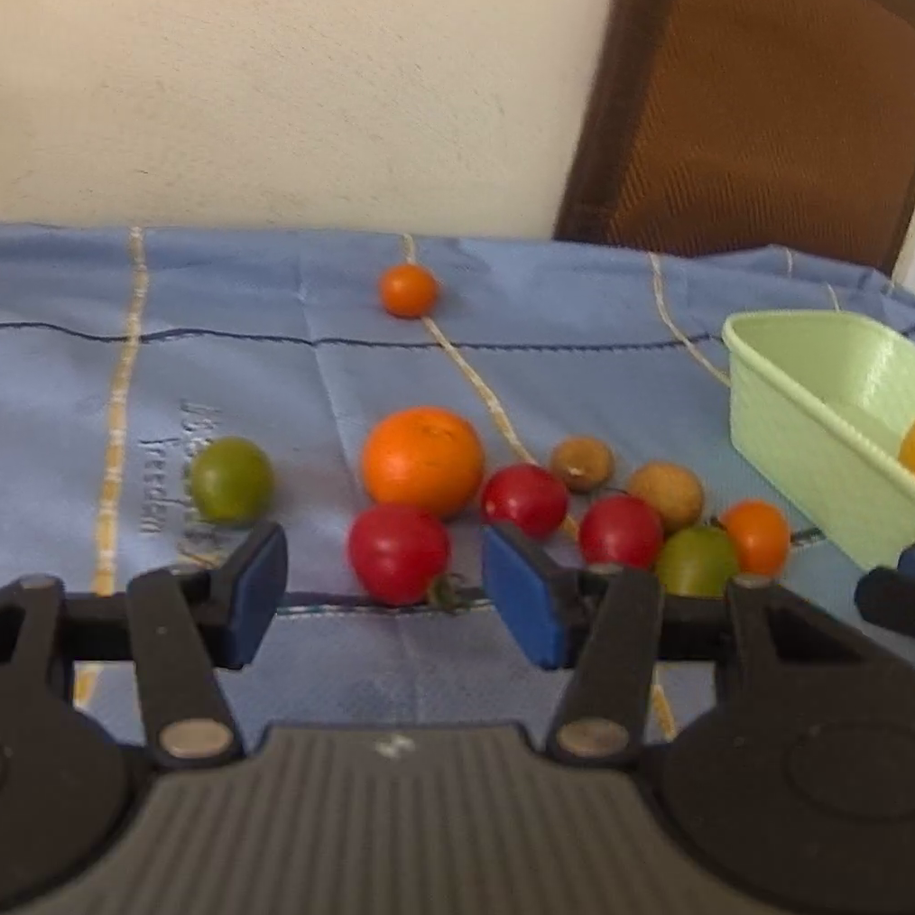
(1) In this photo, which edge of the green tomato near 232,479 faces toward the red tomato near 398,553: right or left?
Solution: Right
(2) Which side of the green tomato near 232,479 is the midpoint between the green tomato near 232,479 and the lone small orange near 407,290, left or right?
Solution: Right
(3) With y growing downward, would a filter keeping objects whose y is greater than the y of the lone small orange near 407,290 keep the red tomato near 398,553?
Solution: Yes
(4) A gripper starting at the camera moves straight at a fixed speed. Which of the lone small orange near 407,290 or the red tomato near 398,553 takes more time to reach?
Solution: The lone small orange
